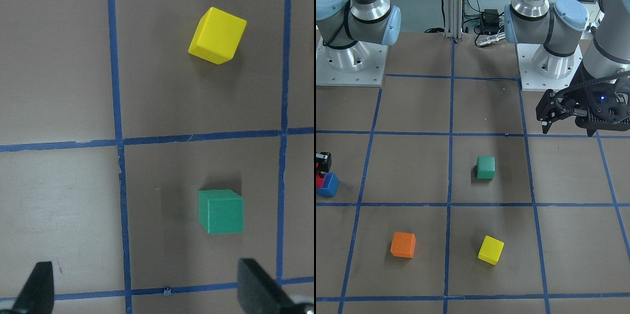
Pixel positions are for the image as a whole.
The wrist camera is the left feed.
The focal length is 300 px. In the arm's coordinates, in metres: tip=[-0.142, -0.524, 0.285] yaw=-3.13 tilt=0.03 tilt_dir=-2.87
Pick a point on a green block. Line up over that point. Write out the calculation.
Green block: at (221, 210)
Spot straight below the gripper: (123, 176)
Offset right in the picture ≈ 0.131 m
Offset up in the picture ≈ -0.043 m
Picture right, in the arm's axes = (cos(yaw), sin(yaw)) = (cos(-3.13), sin(-3.13)) = (-1.000, -0.012)
Picture up, in the arm's axes = (-sin(yaw), cos(yaw)) = (0.012, -1.000)
Move = offset right × picture right + offset up × picture up = 0.131 × (-1.000, -0.012) + (-0.043) × (0.012, -1.000) = (-0.132, 0.041) m
New position = tip + move = (-0.142, -0.524) + (-0.132, 0.041) = (-0.274, -0.483) m
Length of the move = √((-0.132)² + 0.041²) = 0.138 m
Lined up before the move (within 0.02 m)? 0.138 ≥ 0.02, so no
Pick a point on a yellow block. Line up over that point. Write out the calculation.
Yellow block: at (217, 34)
Spot straight below the gripper: (123, 176)
Offset right in the picture ≈ 0.119 m
Offset up in the picture ≈ 0.186 m
Picture right, in the arm's axes = (cos(yaw), sin(yaw)) = (cos(-3.13), sin(-3.13)) = (-1.000, -0.012)
Picture up, in the arm's axes = (-sin(yaw), cos(yaw)) = (0.012, -1.000)
Move = offset right × picture right + offset up × picture up = 0.119 × (-1.000, -0.012) + 0.186 × (0.012, -1.000) = (-0.117, -0.187) m
New position = tip + move = (-0.142, -0.524) + (-0.117, -0.187) = (-0.259, -0.711) m
Length of the move = √((-0.117)² + (-0.187)²) = 0.221 m
Lined up before the move (within 0.02 m)? 0.221 ≥ 0.02, so no
